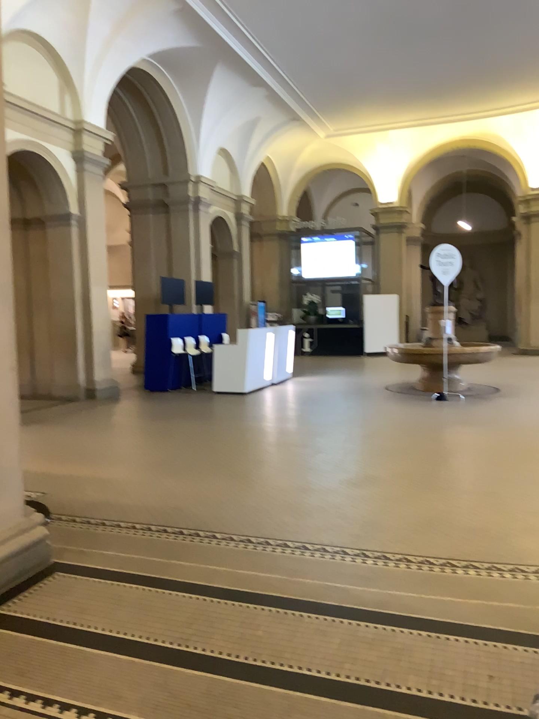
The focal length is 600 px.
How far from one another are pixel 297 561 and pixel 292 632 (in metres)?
0.78

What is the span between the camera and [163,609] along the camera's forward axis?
9.65 ft

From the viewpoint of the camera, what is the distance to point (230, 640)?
2.65m

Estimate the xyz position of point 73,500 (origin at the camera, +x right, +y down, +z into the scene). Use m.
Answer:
(-1.47, 1.11, 4.49)

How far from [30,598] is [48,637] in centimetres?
43

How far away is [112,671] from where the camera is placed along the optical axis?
2434mm

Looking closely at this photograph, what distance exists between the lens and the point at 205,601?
9.93 feet

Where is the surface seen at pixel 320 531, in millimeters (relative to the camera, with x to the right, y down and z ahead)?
(341, 1182, 3951)

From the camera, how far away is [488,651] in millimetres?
2506

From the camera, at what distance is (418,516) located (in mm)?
4117

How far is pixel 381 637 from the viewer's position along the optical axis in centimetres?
266

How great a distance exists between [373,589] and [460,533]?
0.97m

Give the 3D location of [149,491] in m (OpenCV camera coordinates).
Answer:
(-0.93, 1.09, 4.67)

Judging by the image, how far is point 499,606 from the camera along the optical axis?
287 centimetres

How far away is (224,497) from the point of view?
4.59 metres
